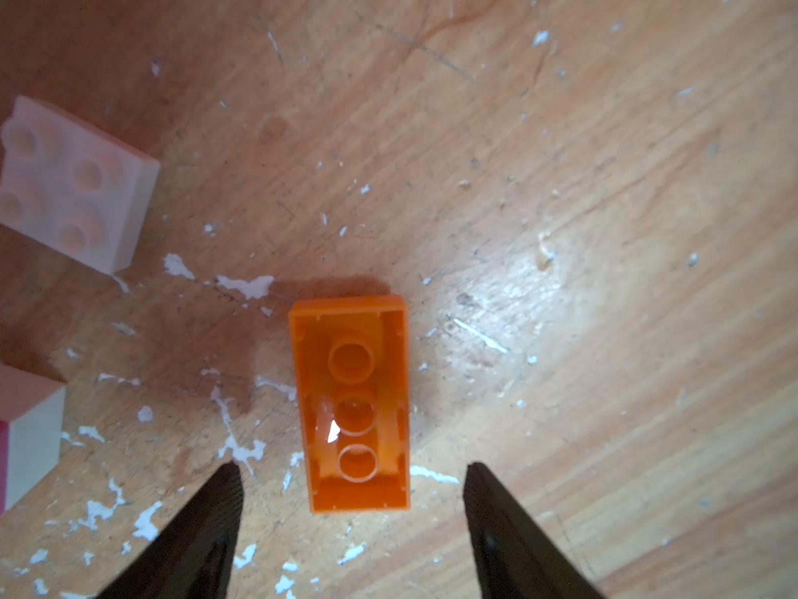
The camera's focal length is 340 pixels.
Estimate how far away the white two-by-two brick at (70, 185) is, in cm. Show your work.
True size ≈ 3.2 cm
Edge pixels: (42, 243), (98, 129)
Size in the image = √((98 - 42)² + (243 - 129)²) = 127 px
Depth = focal length × true size / size in the image = 340 × 3.2 / 127 = 8.6 cm
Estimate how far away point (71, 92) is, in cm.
8.8
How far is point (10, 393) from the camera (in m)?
0.100
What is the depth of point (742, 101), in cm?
8.5
